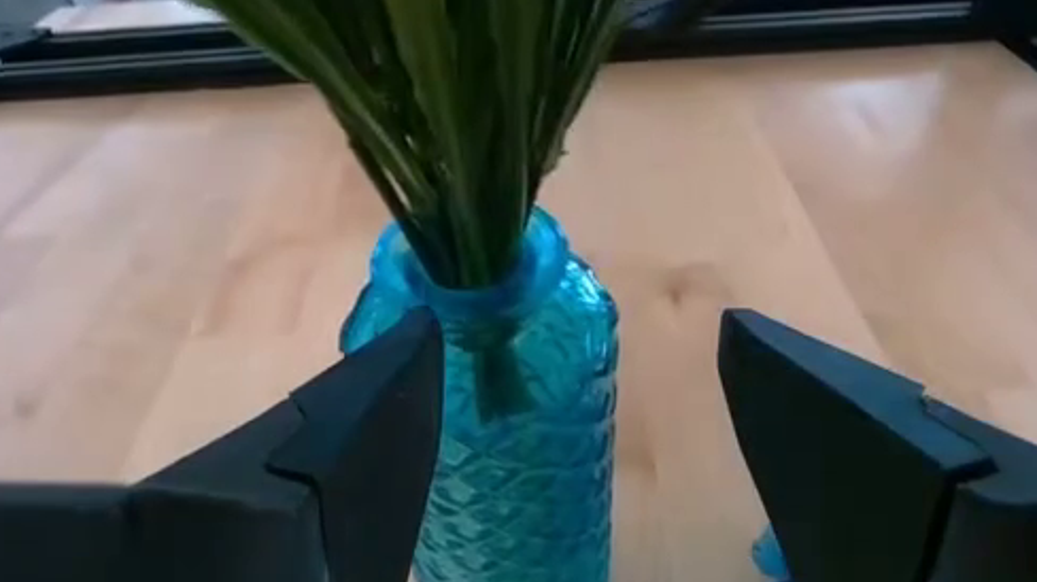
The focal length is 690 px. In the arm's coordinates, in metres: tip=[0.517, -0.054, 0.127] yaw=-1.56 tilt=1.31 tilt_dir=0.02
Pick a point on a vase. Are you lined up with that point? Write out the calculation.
Vase: at (511, 553)
Where the gripper would land if lowered vertically: (583, 351)
Error right in the picture ≈ -0.016 m
Error up in the picture ≈ -0.002 m
Picture right, in the arm's axes = (cos(yaw), sin(yaw)) = (cos(-1.56), sin(-1.56)) = (0.011, -1.000)
Picture up, in the arm's axes = (-sin(yaw), cos(yaw)) = (1.000, 0.011)
Move = error right · picture right + error up · picture up = -0.016 · (0.011, -1.000) + (-0.002) · (1.000, 0.011) = (-0.002, 0.016) m
Goal = tip + move = (0.517, -0.054) + (-0.002, 0.016) = (0.515, -0.038) m
Length of the move = √((-0.002)² + 0.016²) = 0.016 m
Lined up (within 0.02 m)? 0.016 < 0.02, so yes
